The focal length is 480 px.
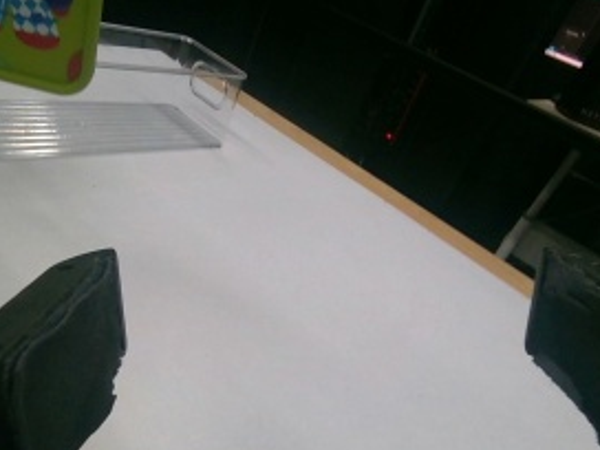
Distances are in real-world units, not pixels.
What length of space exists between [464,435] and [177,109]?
1.280 ft

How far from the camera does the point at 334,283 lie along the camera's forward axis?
13.60 inches

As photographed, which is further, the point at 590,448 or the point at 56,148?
the point at 56,148

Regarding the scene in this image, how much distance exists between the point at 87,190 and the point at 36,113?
0.112 meters

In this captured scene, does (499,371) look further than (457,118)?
No

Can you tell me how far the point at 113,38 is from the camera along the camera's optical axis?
1.415ft

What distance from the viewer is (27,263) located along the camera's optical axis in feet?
0.821

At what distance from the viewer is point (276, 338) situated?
274mm

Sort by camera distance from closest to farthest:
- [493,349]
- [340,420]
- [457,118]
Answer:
[340,420] < [493,349] < [457,118]

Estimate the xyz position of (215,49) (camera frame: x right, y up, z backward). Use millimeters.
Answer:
(-252, 517, -1424)

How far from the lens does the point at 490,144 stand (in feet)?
5.440

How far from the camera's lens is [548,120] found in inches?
42.47

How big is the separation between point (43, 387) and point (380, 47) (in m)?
1.284

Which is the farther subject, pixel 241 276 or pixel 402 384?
pixel 241 276

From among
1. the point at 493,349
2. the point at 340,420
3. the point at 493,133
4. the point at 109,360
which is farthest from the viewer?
the point at 493,133

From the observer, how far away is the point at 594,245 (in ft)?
5.386

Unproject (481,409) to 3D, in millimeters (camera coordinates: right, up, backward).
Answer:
(110, -111, -289)

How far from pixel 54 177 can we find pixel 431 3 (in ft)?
5.811

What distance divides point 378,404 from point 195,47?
0.375m

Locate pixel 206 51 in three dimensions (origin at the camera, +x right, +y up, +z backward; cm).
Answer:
(-9.1, 16.7, -46.6)

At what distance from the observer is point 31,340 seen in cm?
6.0

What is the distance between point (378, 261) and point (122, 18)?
1026mm

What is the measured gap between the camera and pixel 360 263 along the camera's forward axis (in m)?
0.383
